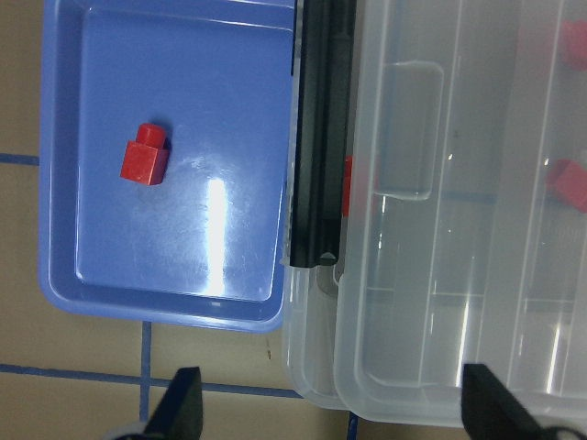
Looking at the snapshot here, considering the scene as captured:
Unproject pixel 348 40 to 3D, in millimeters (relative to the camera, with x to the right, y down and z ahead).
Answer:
(32, -112, 263)

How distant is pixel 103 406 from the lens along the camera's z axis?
0.488 meters

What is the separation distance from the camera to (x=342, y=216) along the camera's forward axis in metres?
0.287

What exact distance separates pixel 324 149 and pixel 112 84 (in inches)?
10.92

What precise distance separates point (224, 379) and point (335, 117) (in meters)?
0.339

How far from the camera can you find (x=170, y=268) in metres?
0.460

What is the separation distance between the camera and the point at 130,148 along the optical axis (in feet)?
1.351

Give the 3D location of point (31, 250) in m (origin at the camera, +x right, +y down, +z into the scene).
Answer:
(-0.287, 0.031, 0.460)

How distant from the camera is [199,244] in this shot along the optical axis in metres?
0.456

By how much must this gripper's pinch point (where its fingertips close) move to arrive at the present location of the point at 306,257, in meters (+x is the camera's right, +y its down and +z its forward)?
(-0.005, -0.034, 0.119)

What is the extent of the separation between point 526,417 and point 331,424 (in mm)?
417

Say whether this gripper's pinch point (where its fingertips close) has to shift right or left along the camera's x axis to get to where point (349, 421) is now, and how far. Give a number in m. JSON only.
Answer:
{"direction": "right", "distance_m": 0.049}

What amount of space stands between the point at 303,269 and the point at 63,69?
321 millimetres

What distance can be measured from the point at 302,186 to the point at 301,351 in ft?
0.375

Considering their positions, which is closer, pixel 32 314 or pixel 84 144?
pixel 84 144

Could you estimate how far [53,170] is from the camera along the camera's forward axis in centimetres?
42.0

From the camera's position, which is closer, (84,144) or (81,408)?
(84,144)

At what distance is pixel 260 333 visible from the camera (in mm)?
443

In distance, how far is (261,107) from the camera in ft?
1.421

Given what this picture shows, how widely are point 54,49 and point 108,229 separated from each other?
7.16 inches

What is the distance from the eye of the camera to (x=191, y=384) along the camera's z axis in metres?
0.133

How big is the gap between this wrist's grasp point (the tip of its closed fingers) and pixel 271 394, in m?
0.352

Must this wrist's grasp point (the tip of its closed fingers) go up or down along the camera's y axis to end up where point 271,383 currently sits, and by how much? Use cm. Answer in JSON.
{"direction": "down", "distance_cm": 12.5}

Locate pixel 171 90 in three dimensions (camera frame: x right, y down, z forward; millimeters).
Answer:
(-127, -134, 432)

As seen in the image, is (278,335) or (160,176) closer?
(160,176)
